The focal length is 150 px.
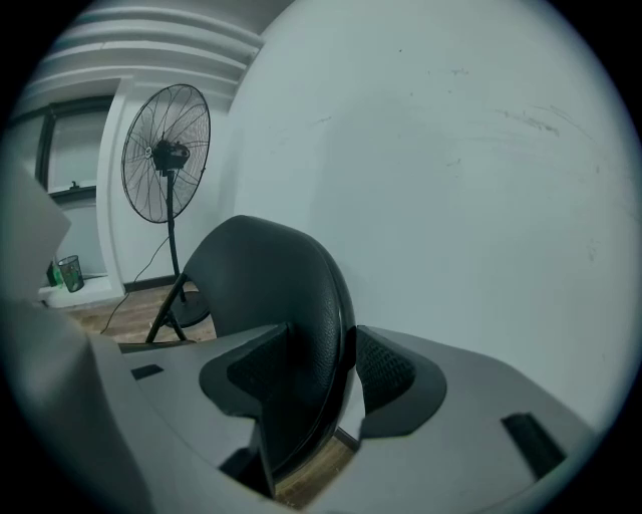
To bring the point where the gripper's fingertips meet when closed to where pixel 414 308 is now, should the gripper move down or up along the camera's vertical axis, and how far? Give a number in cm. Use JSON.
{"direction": "down", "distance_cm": 2.8}

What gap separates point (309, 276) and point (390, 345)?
0.07 meters

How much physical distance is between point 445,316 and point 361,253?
167 millimetres

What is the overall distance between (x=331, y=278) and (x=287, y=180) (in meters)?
0.37

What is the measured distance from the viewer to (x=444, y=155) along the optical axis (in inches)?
5.89

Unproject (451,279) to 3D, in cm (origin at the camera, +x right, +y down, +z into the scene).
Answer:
(17.8, 3.2, 16.7)

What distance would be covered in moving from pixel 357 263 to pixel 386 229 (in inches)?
3.12

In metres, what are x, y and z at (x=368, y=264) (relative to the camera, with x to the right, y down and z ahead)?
(0.082, 0.015, 0.254)

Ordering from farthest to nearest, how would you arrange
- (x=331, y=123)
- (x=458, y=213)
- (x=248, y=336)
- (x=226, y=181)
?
(x=226, y=181), (x=331, y=123), (x=458, y=213), (x=248, y=336)

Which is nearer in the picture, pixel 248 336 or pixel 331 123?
pixel 248 336

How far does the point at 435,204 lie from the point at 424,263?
8.4 centimetres

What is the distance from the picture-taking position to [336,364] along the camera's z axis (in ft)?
0.28

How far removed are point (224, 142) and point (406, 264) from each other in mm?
1506

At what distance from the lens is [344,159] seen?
0.26 m

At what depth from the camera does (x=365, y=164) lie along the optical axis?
23.3 cm

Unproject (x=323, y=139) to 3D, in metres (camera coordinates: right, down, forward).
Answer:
(0.005, -0.258, 0.286)

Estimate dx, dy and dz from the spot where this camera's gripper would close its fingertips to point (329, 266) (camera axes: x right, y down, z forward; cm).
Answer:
(1.3, -4.5, 0.2)

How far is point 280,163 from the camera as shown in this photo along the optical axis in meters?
0.40

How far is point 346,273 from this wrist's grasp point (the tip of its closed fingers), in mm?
189

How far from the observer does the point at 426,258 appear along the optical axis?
189 millimetres

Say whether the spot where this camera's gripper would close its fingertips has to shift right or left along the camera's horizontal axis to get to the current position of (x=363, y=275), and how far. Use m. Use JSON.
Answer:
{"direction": "right", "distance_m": 0.082}

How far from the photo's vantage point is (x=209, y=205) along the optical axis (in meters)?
1.06

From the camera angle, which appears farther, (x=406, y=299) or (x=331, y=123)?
(x=331, y=123)

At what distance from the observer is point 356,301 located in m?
0.28

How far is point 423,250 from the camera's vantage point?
0.19 meters

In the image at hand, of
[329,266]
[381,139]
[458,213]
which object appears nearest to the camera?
[329,266]
